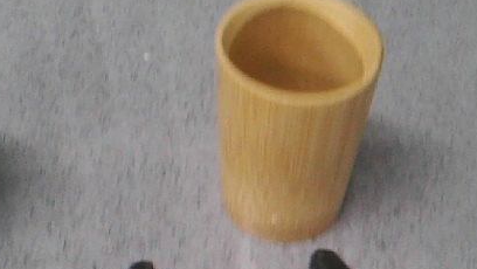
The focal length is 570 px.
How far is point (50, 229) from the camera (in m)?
0.346
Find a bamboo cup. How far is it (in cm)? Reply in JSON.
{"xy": [298, 50], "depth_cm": 30.7}
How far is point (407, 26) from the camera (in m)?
0.478
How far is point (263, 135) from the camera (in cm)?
26.1
